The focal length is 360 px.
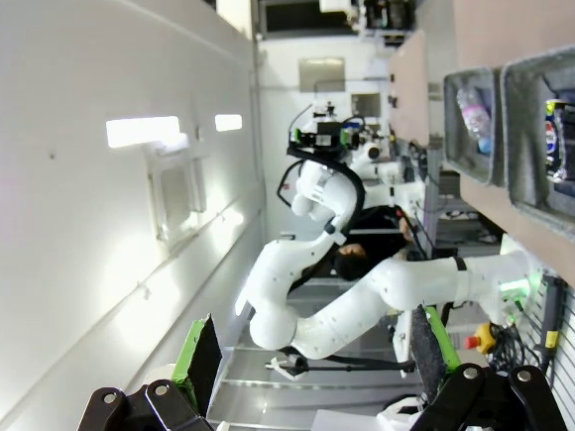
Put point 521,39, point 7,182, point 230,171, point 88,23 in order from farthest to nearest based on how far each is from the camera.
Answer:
point 230,171 → point 88,23 → point 7,182 → point 521,39

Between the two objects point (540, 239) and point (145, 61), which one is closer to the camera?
point (540, 239)

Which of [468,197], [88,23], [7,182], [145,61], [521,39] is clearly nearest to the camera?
[521,39]

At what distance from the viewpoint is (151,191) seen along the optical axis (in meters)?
2.65

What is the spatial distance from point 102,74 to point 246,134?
9.667 ft

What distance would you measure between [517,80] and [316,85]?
5398mm

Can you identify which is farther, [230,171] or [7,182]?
[230,171]

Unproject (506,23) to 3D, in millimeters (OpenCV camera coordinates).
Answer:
(420, -376, 541)

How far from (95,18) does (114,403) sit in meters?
2.59

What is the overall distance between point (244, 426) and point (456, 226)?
3072mm

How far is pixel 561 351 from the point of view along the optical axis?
578 mm

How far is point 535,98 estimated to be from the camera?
1.465 feet

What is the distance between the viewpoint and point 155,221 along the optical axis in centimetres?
268.1

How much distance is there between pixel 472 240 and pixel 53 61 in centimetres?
269.4

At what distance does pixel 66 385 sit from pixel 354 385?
10.504 feet

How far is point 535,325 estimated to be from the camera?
67.8 centimetres

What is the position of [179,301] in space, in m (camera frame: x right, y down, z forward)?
(-0.923, 0.734, 2.966)

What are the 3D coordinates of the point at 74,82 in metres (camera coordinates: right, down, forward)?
(-1.274, -0.802, 1.817)

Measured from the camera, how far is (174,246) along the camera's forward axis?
2990mm

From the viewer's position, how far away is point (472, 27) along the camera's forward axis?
710 millimetres

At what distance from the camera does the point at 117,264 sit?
2214 millimetres

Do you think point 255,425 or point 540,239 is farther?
point 255,425

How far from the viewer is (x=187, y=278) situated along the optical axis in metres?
3.13
